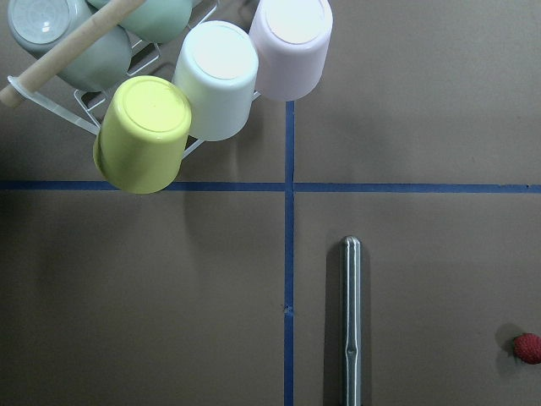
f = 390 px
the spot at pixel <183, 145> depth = 315 mm
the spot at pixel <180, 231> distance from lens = 432 mm
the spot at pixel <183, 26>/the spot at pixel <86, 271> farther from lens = The spot at pixel <86, 271>
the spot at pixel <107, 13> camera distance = 274 mm
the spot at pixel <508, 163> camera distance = 438 mm
